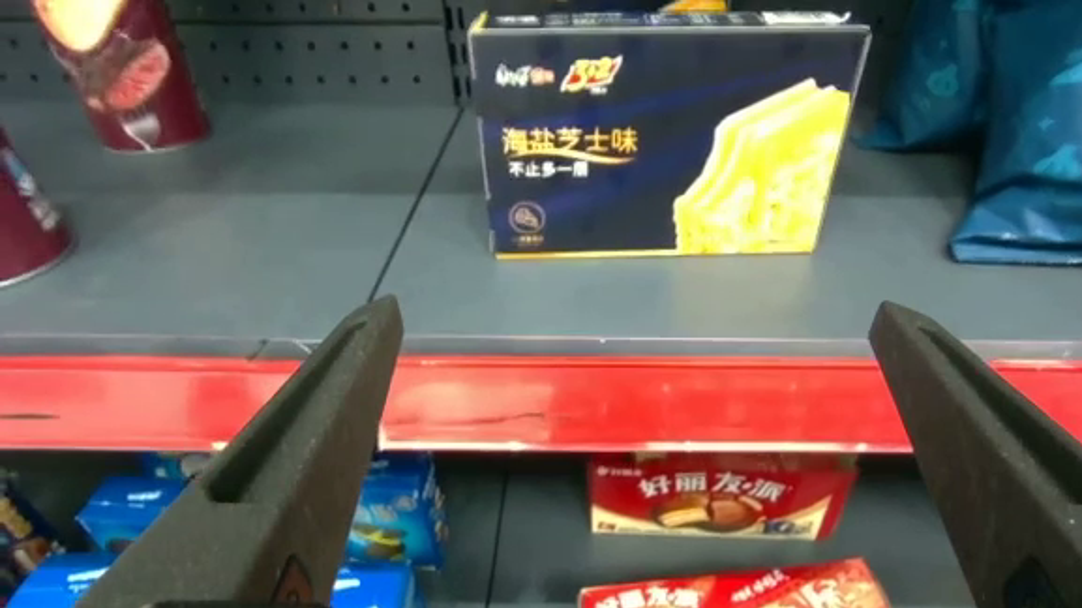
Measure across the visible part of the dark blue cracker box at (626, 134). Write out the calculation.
True span ≈ 15.6 cm
Edge pixels: (481, 136), (845, 132)
Span in pixels = √((845 - 481)² + (136 - 132)²) = 364 px
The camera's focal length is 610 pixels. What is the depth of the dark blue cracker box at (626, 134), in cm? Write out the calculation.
Distance from the camera = focal length × true span / span in pixels = 610 × 15.6 / 364 = 26.1 cm
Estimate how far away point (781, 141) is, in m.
0.265
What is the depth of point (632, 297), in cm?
27.3
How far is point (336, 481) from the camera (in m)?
0.090
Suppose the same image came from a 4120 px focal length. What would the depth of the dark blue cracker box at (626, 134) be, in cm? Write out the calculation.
Distance from the camera = focal length × true span / span in pixels = 4120 × 15.6 / 364 = 176.6 cm
